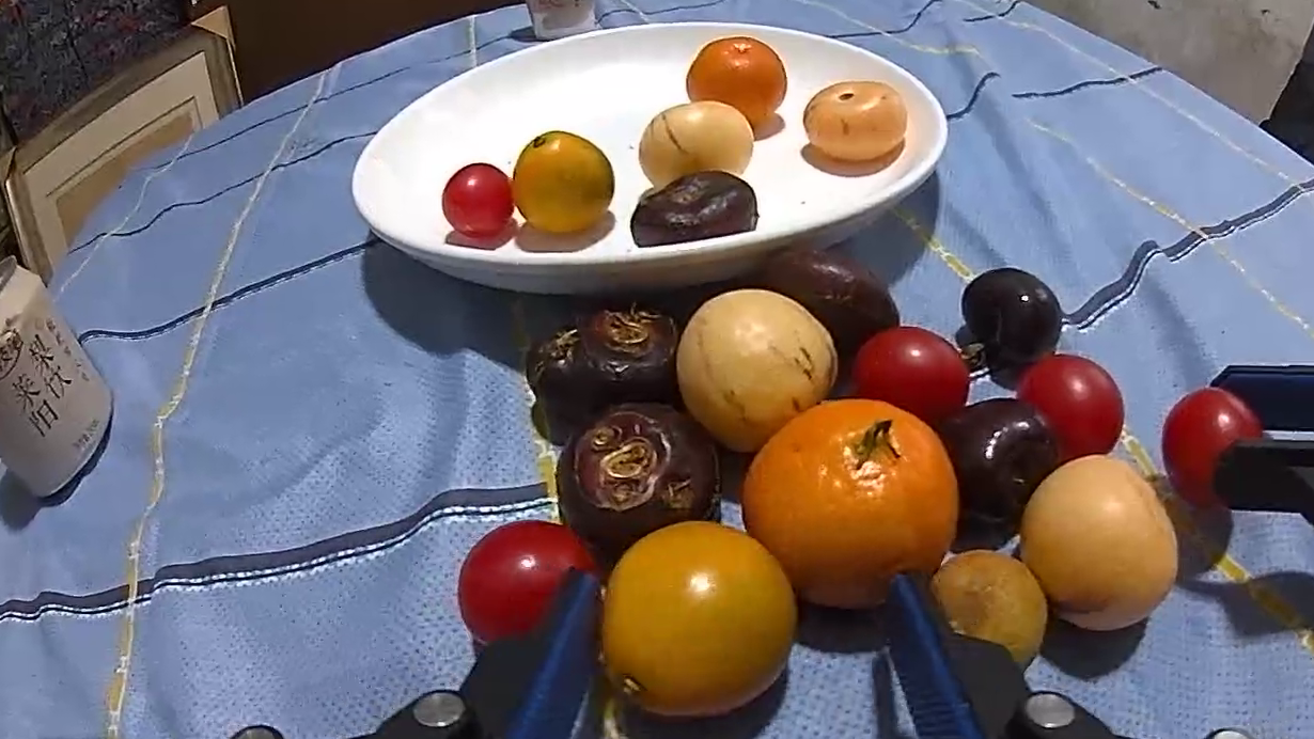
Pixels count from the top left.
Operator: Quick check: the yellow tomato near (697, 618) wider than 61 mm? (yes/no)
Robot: No.
